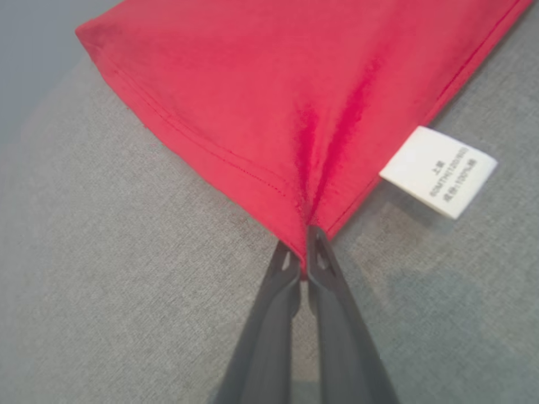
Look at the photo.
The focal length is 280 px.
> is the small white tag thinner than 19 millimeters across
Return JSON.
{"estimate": false}
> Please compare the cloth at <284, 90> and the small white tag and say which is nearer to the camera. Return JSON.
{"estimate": "small white tag"}
